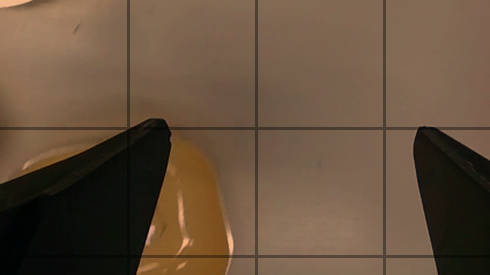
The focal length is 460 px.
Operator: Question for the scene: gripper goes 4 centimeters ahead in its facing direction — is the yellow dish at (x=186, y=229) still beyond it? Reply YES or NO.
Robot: YES
